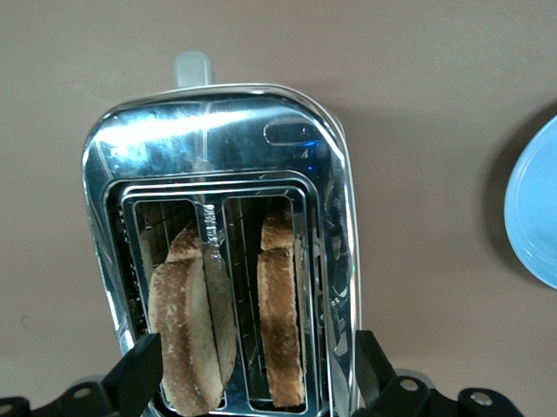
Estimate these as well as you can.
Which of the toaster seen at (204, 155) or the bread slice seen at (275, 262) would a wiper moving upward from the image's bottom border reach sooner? the bread slice
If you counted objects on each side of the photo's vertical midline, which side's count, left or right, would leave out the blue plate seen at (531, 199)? left
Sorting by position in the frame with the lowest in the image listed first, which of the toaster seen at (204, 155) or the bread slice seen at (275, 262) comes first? the bread slice
